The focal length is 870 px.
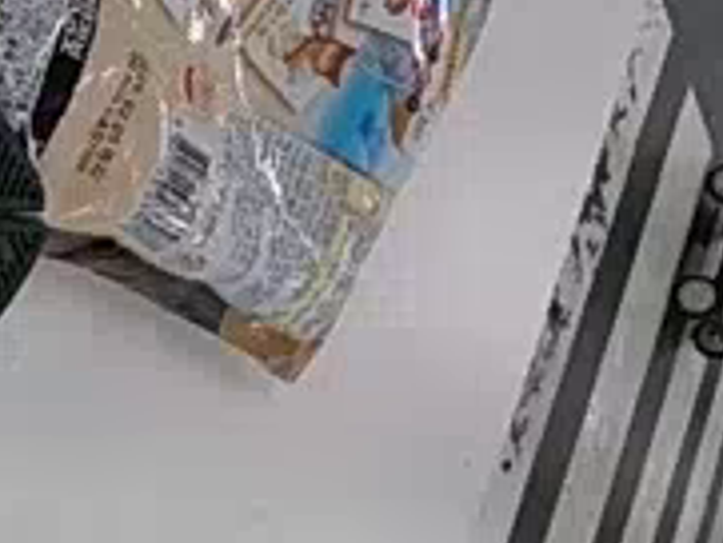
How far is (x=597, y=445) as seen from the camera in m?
3.211

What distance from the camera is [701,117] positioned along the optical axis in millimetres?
3486

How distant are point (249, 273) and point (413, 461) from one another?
0.229 metres

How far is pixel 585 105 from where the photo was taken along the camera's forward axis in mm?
558

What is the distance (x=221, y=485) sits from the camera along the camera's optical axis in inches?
13.25

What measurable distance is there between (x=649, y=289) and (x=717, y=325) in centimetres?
49.2

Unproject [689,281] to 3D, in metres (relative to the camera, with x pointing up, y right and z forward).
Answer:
(-0.035, 1.327, 3.619)

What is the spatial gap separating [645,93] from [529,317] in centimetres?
255.2

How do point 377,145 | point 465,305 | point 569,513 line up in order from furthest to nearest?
1. point 569,513
2. point 465,305
3. point 377,145

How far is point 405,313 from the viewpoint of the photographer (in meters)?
0.423

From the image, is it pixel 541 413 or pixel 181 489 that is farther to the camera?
pixel 541 413

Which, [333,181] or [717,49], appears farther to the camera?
[717,49]

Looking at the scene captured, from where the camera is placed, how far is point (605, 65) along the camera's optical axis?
0.569 m

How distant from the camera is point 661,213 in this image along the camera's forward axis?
3.270m

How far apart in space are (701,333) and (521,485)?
155.7 cm

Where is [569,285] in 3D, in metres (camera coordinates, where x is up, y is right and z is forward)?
(-0.038, 0.621, 2.665)

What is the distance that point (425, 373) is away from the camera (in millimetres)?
453
